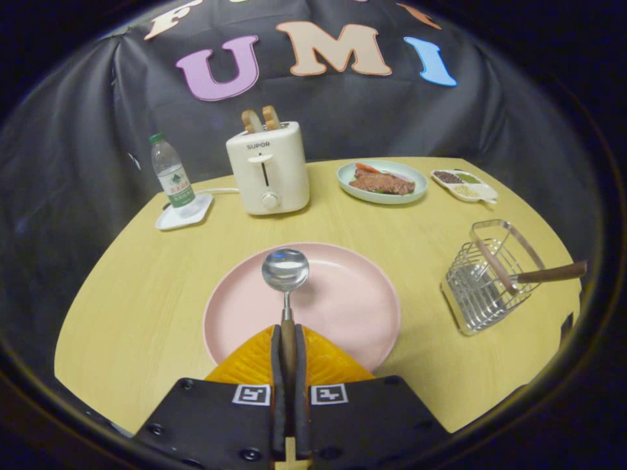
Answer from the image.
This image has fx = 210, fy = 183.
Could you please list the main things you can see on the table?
I can see a toaster with bread, a bottle, a pink plate, a plate of food, a small divided dish and a metal wire basket.
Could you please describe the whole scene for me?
A gripper is holding a metal utensil over a light wooden table set with kitchen items and food. Behind the table hangs a dark cloth decorated with large colourful letters. The view is wide and rounded, with dark edges.
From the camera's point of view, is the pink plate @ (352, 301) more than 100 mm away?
Yes
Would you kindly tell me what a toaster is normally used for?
Browning slices of bread.
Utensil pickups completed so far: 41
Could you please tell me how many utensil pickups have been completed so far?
So far, 41 utensil pickups have been completed.
